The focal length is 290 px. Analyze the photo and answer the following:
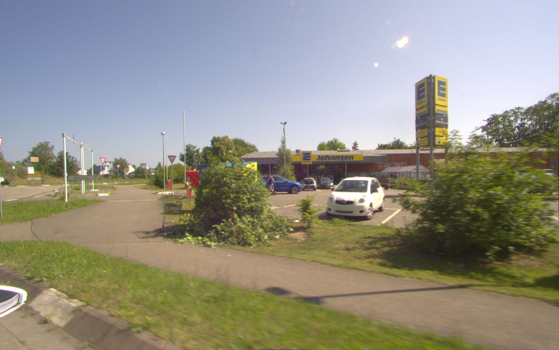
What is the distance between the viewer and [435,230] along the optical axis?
6.56 meters

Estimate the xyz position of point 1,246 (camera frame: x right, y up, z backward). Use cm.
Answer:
(-570, -131, -585)

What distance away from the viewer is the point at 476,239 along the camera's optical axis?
5813 mm

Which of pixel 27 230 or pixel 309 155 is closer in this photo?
pixel 27 230

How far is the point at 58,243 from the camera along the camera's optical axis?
22.8 ft

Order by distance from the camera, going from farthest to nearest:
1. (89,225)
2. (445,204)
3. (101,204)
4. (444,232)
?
(101,204) > (89,225) > (445,204) > (444,232)

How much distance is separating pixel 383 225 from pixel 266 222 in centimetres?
381

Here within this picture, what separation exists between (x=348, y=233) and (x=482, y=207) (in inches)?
137

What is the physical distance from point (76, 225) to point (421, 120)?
69.2 ft

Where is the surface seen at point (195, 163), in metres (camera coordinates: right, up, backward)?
(-20.84, 4.09, -70.43)

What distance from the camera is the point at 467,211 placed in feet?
22.3

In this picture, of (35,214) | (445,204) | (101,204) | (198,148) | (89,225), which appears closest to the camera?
(445,204)

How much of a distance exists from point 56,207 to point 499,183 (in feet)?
57.4

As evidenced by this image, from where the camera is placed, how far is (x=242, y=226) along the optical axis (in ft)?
26.3

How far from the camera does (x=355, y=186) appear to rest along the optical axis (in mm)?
11910

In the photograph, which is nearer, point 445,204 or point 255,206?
point 445,204

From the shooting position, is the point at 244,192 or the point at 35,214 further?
the point at 35,214

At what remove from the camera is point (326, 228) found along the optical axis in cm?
926

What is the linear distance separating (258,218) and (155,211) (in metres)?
7.34

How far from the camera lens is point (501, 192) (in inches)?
222

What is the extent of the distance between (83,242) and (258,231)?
462cm

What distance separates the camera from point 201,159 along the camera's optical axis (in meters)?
71.3

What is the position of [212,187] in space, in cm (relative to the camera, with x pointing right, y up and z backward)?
(-229, -22, -968)
